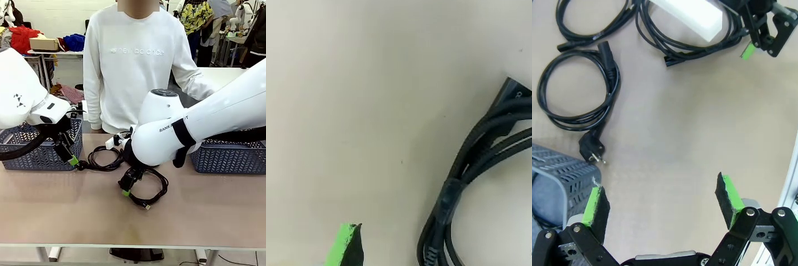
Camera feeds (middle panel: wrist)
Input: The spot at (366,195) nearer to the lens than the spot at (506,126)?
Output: No.
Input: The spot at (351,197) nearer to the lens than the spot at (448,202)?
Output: No.
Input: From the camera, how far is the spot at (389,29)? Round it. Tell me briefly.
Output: About 19 centimeters from the camera.
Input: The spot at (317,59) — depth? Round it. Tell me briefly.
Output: Maybe 20 centimeters.
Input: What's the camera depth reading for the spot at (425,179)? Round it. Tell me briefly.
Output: Approximately 20 centimeters.
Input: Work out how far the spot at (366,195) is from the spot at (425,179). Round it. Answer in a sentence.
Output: I get 4 centimeters.
